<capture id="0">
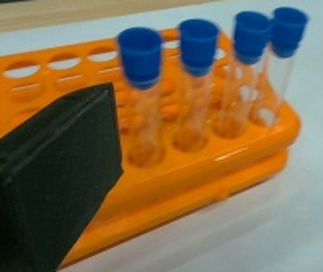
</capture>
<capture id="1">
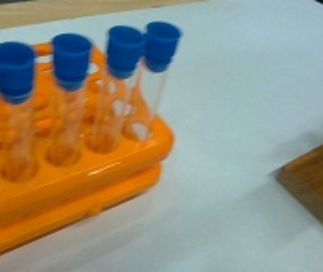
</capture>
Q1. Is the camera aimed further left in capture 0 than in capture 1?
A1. yes

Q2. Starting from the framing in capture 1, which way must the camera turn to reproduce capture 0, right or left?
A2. left

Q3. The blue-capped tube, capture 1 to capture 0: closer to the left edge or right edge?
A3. right edge

